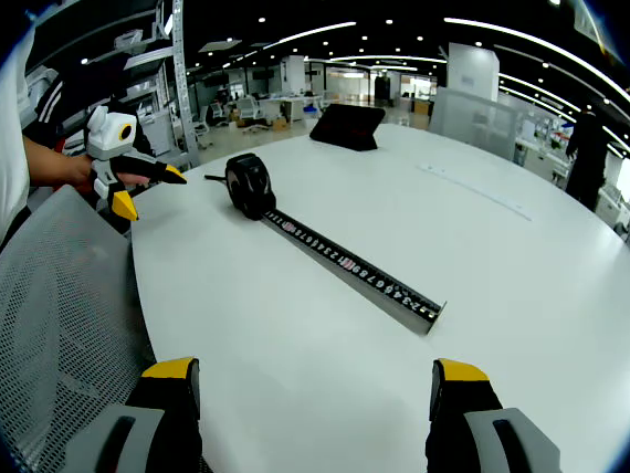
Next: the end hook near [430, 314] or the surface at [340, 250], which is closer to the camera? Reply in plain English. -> The end hook near [430, 314] is nearer the lens.
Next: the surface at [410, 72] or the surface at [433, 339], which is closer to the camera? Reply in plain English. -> The surface at [433, 339] is nearer the lens.
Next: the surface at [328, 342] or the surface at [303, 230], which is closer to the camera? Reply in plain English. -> The surface at [328, 342] is nearer the lens.
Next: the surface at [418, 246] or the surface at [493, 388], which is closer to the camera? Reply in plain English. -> The surface at [493, 388] is nearer the lens.
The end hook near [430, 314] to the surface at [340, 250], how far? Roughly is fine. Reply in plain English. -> Looks like 11 cm.
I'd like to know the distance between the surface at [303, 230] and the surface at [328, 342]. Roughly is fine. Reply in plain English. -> Close to 14 cm.
